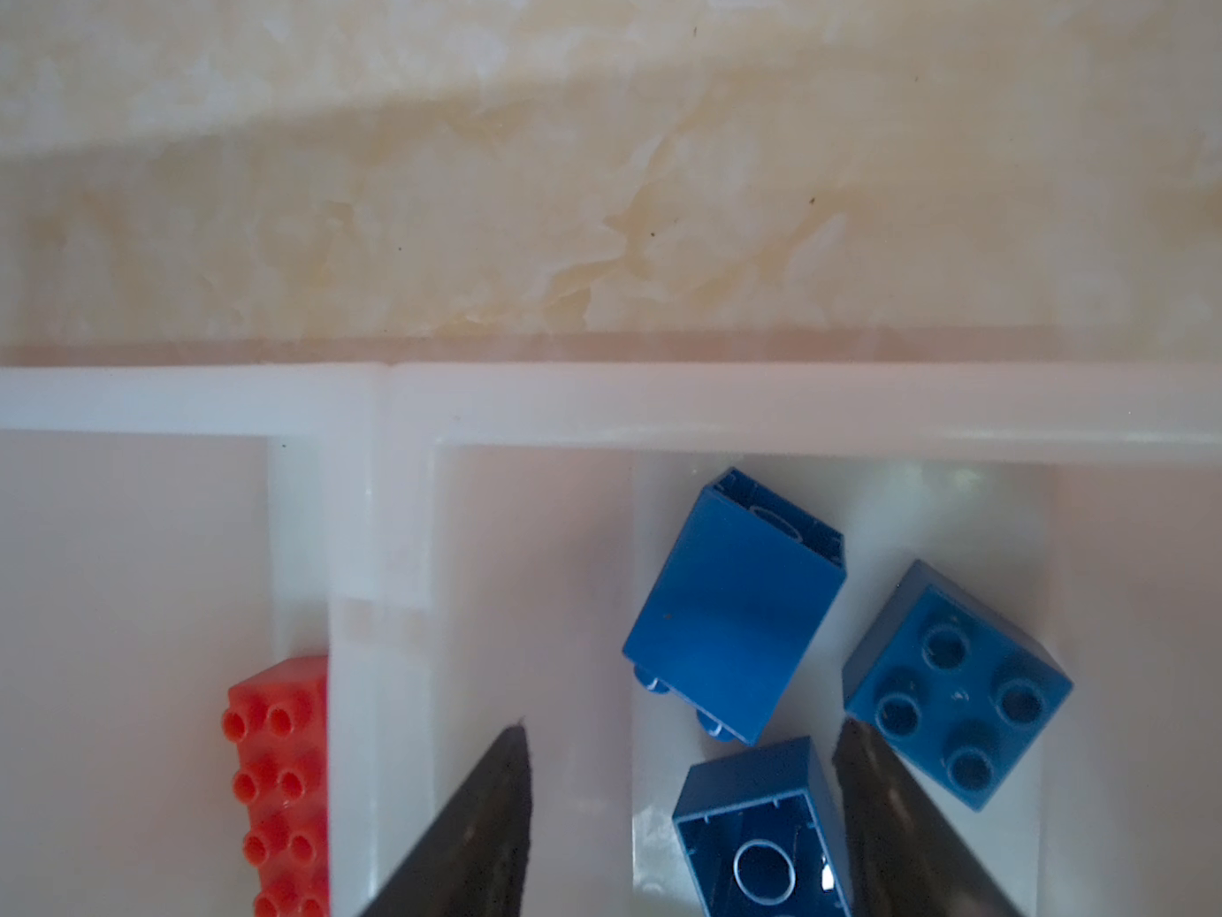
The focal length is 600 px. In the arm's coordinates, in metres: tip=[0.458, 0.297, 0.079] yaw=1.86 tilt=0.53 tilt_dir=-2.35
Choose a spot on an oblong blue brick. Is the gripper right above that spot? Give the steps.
Oblong blue brick: at (760, 868)
Spot straight below the gripper: (710, 688)
Error right in the image ≈ 0.008 m
Error up in the image ≈ -0.043 m
Image right, in the arm's axes = (cos(yaw), sin(yaw)) = (cos(1.86), sin(1.86)) = (-0.285, 0.958)
Image up, in the arm's axes = (-sin(yaw), cos(yaw)) = (-0.958, -0.285)
Move = error right × image right + error up × image up = 0.008 × (-0.285, 0.958) + (-0.043) × (-0.958, -0.285) = (0.039, 0.020) m
New position = tip + move = (0.458, 0.297) + (0.039, 0.020) = (0.497, 0.317) m
Length of the move = √(0.039² + 0.020²) = 0.044 m
Lined up (within 0.02 m)? 0.044 ≥ 0.02, so no
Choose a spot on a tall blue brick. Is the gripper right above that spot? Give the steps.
Tall blue brick: at (736, 612)
Spot straight below the gripper: (710, 688)
Error right in the image ≈ 0.006 m
Error up in the image ≈ 0.015 m
Image right, in the arm's axes = (cos(yaw), sin(yaw)) = (cos(1.86), sin(1.86)) = (-0.285, 0.958)
Image up, in the arm's axes = (-sin(yaw), cos(yaw)) = (-0.958, -0.285)
Move = error right × image right + error up × image up = 0.006 × (-0.285, 0.958) + 0.015 × (-0.958, -0.285) = (-0.016, 0.001) m
New position = tip + move = (0.458, 0.297) + (-0.016, 0.001) = (0.442, 0.298) m
Length of the move = √((-0.016)² + 0.001²) = 0.016 m
Lined up (within 0.02 m)? 0.016 < 0.02, so yes
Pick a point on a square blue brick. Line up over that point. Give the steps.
Square blue brick: at (957, 684)
Spot straight below the gripper: (710, 688)
Error right in the image ≈ 0.048 m
Error up in the image ≈ 0.000 m
Image right, in the arm's axes = (cos(yaw), sin(yaw)) = (cos(1.86), sin(1.86)) = (-0.285, 0.958)
Image up, in the arm's axes = (-sin(yaw), cos(yaw)) = (-0.958, -0.285)
Move = error right × image right + error up × image up = 0.048 × (-0.285, 0.958) + 0.000 × (-0.958, -0.285) = (-0.014, 0.046) m
New position = tip + move = (0.458, 0.297) + (-0.014, 0.046) = (0.444, 0.343) m
Length of the move = √((-0.014)² + 0.046²) = 0.048 m
Lined up before moving (within 0.02 m)? 0.048 ≥ 0.02, so no
